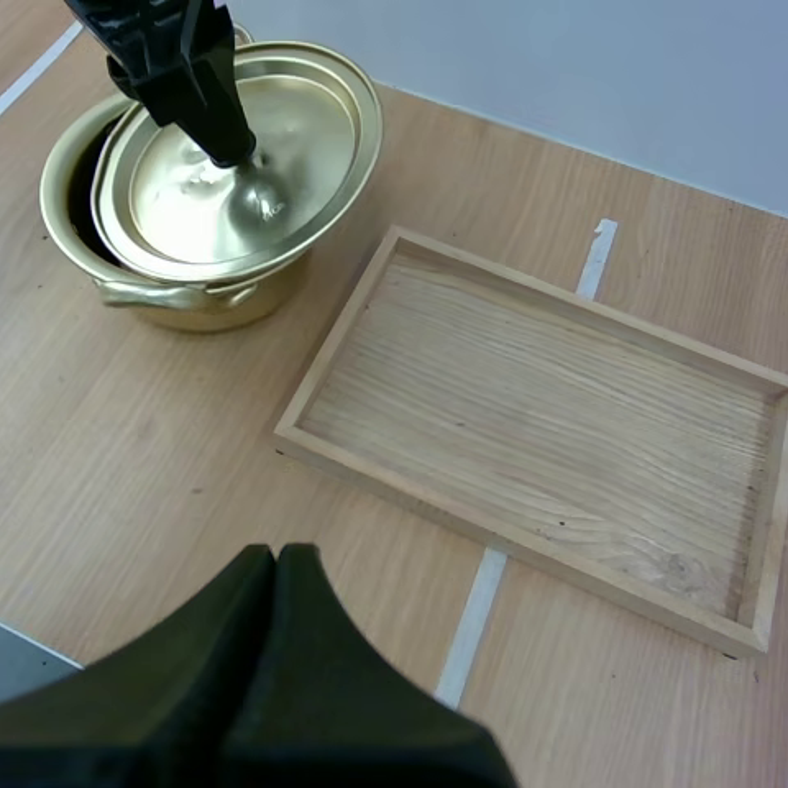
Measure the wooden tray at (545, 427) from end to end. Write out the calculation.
Real size ≈ 26.0 cm
Opposite edges: (335, 322), (783, 526)
Size in pixels = √((783 − 335)² + (526 − 322)²) = 492 px
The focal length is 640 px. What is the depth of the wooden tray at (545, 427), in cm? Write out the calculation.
Depth = focal length × real size / size in pixels = 640 × 26.0 / 492 = 33.8 cm
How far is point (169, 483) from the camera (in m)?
0.35
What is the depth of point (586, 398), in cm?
36.8
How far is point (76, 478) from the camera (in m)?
0.35
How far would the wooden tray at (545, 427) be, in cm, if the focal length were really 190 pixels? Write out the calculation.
Depth = focal length × real size / size in pixels = 190 × 26.0 / 492 = 10.0 cm
